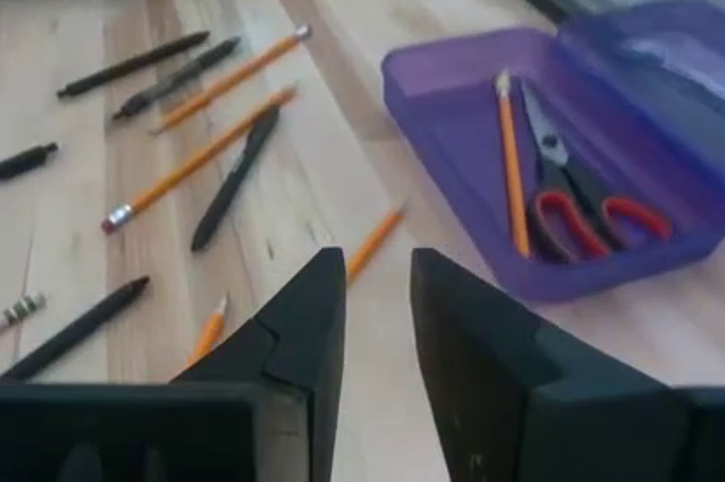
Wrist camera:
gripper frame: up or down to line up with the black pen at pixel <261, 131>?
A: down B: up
A

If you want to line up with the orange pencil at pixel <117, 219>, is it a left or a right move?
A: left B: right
A

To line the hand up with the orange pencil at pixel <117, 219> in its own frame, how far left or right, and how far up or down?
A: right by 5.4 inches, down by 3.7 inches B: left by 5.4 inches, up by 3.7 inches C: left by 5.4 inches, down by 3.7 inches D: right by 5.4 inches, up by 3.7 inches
C

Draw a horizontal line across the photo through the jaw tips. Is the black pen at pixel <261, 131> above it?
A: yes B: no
A

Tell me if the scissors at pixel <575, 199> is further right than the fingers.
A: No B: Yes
B

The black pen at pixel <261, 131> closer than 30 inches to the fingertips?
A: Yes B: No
A

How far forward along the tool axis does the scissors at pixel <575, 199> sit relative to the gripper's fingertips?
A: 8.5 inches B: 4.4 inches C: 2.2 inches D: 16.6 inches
A

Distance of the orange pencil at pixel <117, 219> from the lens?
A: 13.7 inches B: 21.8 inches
A

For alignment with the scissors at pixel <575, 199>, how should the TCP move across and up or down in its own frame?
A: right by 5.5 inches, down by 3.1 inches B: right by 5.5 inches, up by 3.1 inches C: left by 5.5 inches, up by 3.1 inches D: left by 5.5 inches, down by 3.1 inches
A

